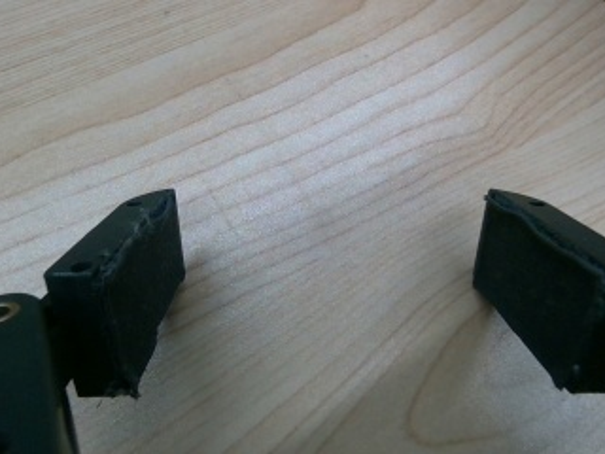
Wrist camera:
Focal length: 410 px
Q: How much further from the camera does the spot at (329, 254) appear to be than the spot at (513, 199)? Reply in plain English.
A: The extra depth of the spot at (329, 254) over the spot at (513, 199) is 24 millimeters.
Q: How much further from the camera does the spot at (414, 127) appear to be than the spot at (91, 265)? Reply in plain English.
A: The extra depth of the spot at (414, 127) over the spot at (91, 265) is 57 millimeters.
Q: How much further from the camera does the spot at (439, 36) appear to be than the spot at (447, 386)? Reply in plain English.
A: The extra depth of the spot at (439, 36) over the spot at (447, 386) is 46 millimeters.
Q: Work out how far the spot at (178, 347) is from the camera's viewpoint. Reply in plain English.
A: The spot at (178, 347) has a depth from the camera of 93 millimeters.
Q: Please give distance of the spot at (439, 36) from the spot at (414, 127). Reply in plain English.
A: A straight line from the spot at (439, 36) to the spot at (414, 127) would be 40 millimeters long.
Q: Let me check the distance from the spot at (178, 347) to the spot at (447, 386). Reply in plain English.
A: A string stretched from the spot at (178, 347) to the spot at (447, 386) would measure 61 millimeters.
